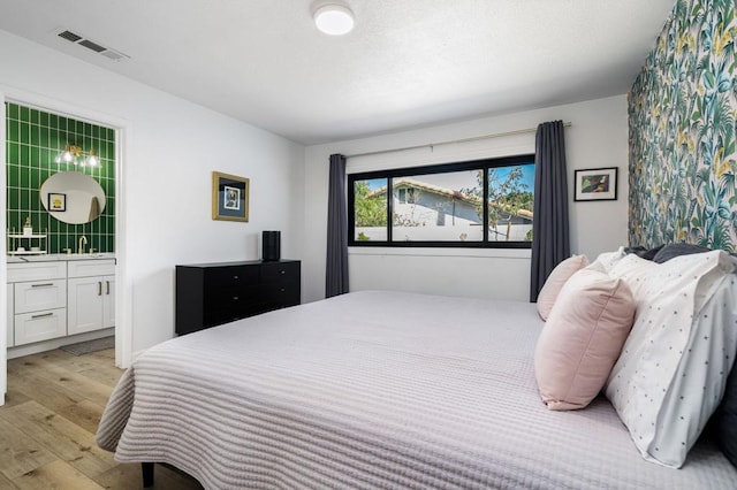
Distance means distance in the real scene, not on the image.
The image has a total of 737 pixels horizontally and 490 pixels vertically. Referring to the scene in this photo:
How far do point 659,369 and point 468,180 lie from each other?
342 centimetres

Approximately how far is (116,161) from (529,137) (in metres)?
3.78

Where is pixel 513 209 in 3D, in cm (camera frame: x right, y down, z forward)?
(153, -37, 383)

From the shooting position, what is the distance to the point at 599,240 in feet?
11.0

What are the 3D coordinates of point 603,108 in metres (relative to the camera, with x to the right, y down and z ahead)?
(2.15, -1.24, 3.30)

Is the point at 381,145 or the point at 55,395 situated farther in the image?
the point at 381,145

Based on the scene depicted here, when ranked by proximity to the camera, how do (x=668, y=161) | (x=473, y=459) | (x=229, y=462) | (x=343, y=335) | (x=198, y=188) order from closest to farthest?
(x=473, y=459) < (x=229, y=462) < (x=343, y=335) < (x=668, y=161) < (x=198, y=188)

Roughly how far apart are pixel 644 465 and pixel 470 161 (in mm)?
3559

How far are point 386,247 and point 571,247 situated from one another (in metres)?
1.99

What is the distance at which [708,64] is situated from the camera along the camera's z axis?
1594 millimetres

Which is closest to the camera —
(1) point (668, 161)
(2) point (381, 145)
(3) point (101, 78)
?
(1) point (668, 161)

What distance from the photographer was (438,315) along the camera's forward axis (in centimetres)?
223

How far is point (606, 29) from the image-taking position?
2244 mm

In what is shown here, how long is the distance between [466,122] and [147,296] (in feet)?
11.8

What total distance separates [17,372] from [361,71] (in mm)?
3667

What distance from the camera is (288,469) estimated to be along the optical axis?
1.03 m

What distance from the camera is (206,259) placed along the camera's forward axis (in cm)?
375

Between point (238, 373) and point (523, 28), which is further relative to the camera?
point (523, 28)

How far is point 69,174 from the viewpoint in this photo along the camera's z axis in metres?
4.02

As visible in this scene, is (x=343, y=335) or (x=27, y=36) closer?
(x=343, y=335)

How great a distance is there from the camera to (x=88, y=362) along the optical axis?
3.17 metres

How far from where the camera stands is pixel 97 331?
397cm

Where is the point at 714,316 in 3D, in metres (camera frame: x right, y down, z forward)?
(0.76, 0.16, 0.80)
